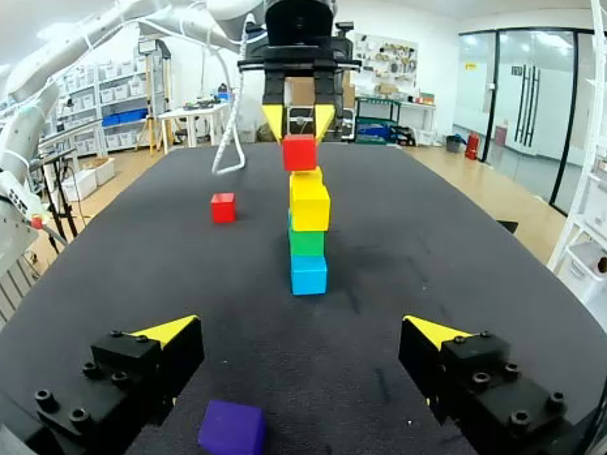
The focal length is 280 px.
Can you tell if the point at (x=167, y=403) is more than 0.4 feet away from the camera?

no

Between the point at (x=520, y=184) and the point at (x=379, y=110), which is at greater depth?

point at (x=379, y=110)

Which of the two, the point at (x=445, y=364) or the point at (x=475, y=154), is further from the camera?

point at (x=475, y=154)

